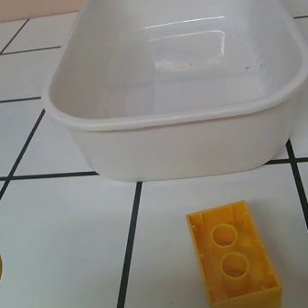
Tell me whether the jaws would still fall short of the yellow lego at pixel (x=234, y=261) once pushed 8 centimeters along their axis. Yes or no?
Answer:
no
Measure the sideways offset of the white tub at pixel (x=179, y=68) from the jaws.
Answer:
11 millimeters right, approximately.
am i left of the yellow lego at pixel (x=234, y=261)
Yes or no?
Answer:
yes
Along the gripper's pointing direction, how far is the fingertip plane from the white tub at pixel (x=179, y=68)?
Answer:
257 millimeters from the fingertips.
